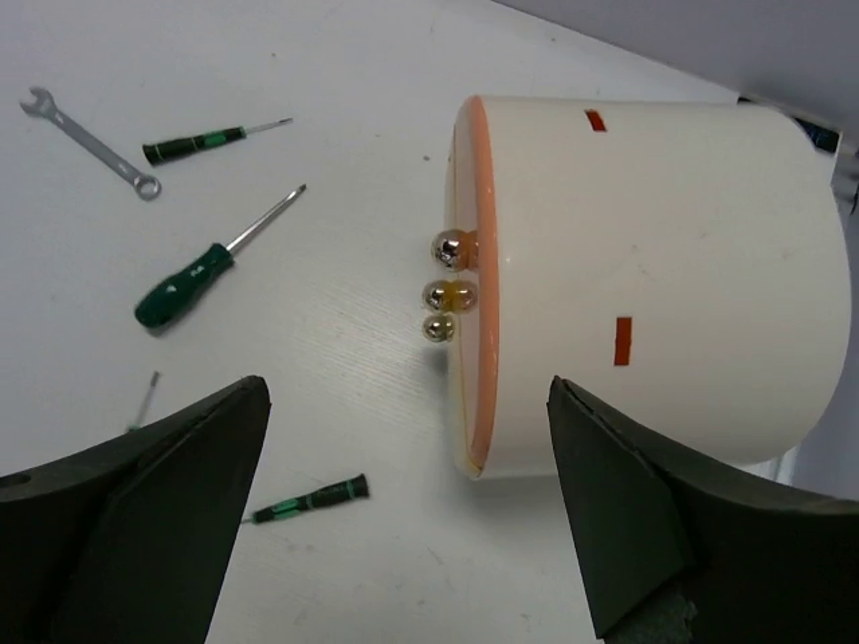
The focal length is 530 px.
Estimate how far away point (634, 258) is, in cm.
23.5
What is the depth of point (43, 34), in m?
0.564
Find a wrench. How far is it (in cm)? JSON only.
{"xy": [148, 187], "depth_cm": 51.5}
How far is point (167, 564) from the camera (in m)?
0.093
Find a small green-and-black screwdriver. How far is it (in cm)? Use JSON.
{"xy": [346, 490], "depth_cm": 43.1}
